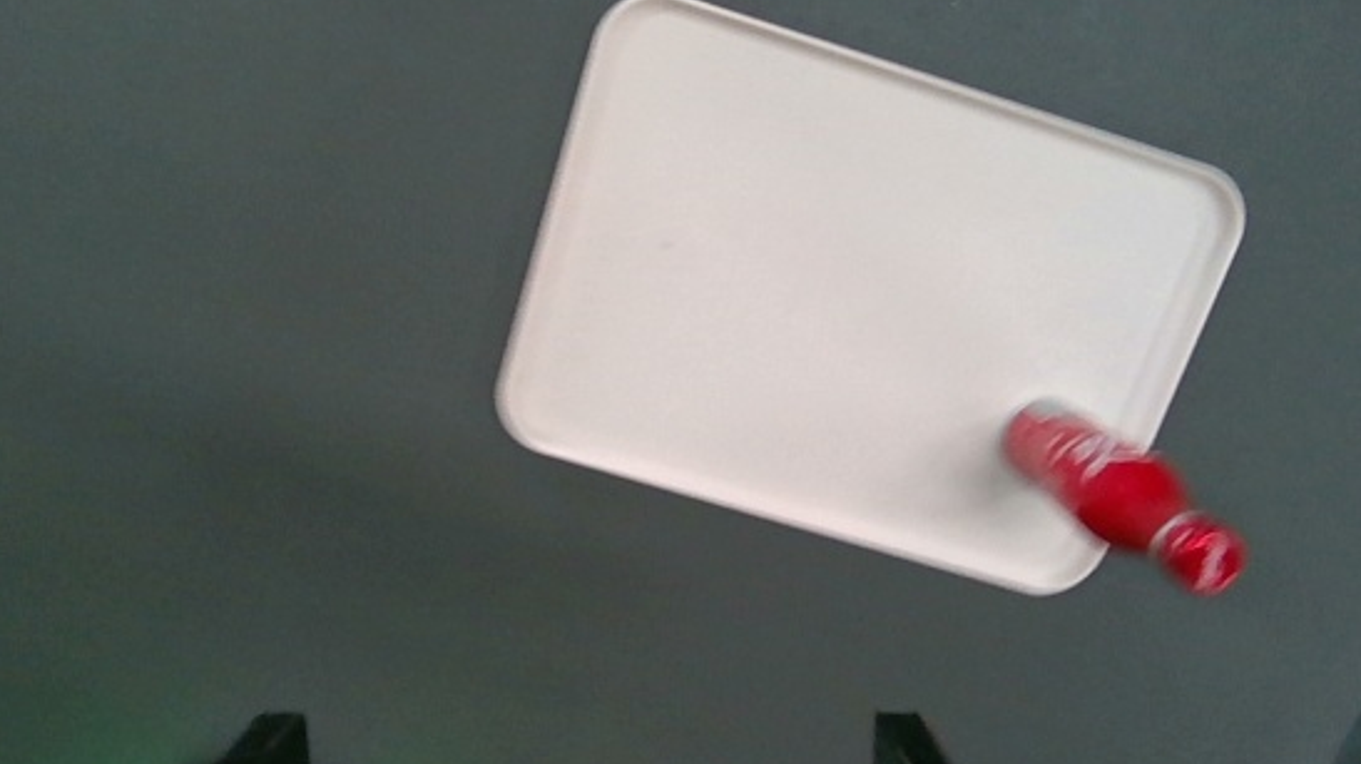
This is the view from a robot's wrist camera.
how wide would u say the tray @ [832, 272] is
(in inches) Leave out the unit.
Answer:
10.4
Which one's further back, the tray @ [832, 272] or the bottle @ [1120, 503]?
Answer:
tray
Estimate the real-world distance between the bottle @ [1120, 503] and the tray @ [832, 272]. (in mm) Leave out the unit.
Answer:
198
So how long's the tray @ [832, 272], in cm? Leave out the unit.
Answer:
37.5
